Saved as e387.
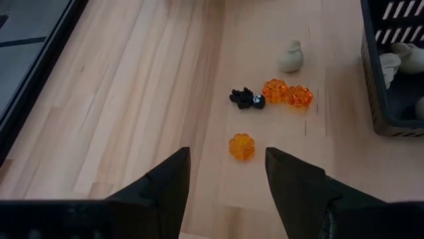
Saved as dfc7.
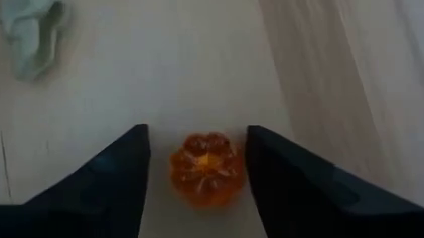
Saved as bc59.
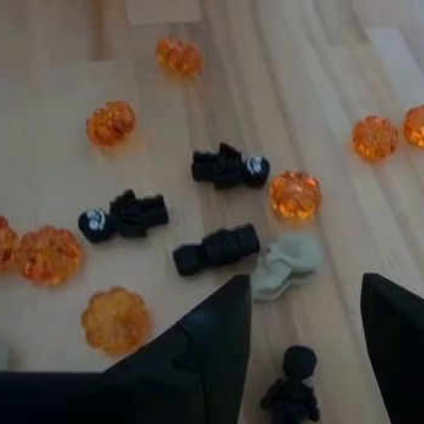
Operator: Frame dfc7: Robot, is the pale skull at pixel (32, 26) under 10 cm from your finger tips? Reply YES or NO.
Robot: YES
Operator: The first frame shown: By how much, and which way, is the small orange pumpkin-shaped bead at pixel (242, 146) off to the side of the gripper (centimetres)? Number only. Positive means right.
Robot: 1.4
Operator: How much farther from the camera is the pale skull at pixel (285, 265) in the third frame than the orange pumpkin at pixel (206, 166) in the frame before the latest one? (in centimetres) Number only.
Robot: 6.0
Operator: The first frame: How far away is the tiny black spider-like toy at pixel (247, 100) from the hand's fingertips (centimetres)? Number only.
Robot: 10.6
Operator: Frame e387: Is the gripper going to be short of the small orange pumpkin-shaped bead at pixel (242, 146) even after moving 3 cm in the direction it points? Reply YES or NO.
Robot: YES
